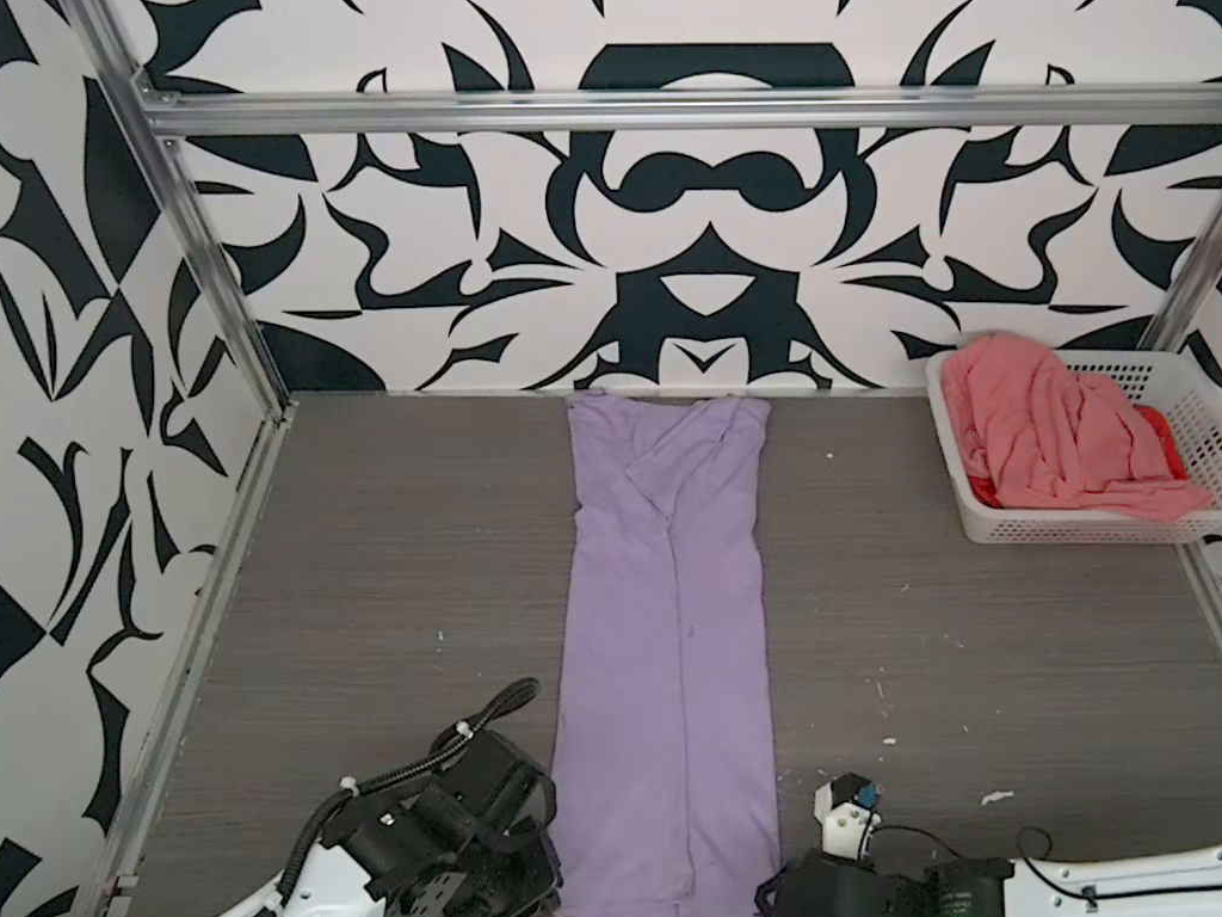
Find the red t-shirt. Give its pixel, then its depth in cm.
(1174, 459), 109.1 cm
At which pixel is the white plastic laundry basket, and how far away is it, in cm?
(1215, 454), 107.7 cm
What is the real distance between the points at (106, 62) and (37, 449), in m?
0.39
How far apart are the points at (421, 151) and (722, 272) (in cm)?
37.7
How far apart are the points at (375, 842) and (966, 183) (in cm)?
92.0
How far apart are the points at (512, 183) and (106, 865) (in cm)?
82.4
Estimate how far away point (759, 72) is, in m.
0.96
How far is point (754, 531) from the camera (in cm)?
108.1
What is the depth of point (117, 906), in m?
0.83
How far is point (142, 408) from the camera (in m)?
0.98
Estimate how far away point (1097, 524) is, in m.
1.03
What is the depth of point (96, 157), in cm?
90.8
